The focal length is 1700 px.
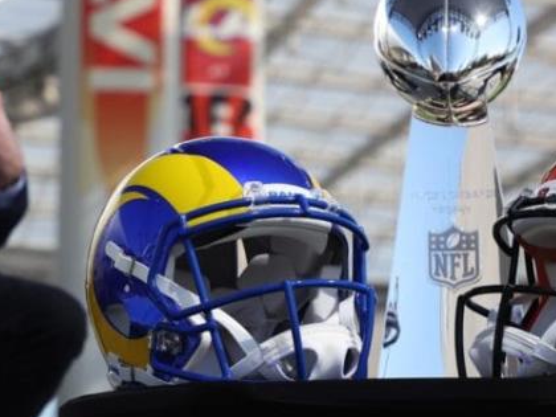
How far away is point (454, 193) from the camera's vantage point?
6.17ft

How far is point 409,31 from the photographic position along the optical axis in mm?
1793

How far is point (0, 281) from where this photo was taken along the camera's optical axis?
2.56 meters

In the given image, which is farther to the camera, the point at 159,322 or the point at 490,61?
the point at 490,61

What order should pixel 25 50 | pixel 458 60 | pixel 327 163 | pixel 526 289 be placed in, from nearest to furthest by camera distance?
1. pixel 526 289
2. pixel 458 60
3. pixel 25 50
4. pixel 327 163

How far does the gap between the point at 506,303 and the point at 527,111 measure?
2554 cm

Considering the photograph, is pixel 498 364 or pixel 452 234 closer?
pixel 498 364

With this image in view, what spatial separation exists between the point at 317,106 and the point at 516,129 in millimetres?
3430

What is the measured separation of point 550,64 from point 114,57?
12.2 meters

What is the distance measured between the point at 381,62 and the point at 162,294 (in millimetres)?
479

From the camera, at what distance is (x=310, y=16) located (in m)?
21.7

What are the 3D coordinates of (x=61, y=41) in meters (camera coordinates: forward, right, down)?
(12.95, -1.65, -1.27)

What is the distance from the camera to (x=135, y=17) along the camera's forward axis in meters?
12.6

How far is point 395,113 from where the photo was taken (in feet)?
86.3

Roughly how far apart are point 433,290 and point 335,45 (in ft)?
70.5

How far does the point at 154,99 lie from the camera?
12417mm

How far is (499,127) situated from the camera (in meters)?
27.0

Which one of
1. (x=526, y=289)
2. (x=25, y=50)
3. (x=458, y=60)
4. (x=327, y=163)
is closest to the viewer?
(x=526, y=289)

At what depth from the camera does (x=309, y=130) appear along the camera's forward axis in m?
27.2

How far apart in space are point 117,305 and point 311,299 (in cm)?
18

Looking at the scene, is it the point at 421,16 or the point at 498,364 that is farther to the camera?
the point at 421,16

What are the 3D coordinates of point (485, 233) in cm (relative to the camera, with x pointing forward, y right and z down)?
(187, 23, 3)

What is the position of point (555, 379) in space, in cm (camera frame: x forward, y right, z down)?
(115, 19, 12)
